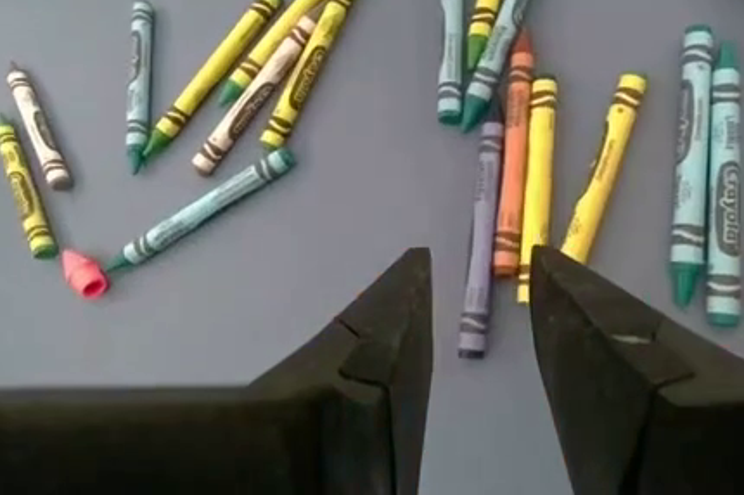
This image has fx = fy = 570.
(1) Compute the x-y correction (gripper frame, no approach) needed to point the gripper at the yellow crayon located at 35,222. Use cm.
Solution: left by 18 centimetres, down by 5 centimetres
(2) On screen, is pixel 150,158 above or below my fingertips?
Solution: above
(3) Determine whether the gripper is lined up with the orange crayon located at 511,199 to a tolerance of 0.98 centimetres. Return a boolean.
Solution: false
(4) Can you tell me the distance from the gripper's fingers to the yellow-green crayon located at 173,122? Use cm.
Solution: 18 centimetres
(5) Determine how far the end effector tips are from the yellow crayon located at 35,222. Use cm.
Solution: 23 centimetres
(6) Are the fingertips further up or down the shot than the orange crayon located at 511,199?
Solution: down
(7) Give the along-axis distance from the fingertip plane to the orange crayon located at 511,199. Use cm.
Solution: 8 centimetres
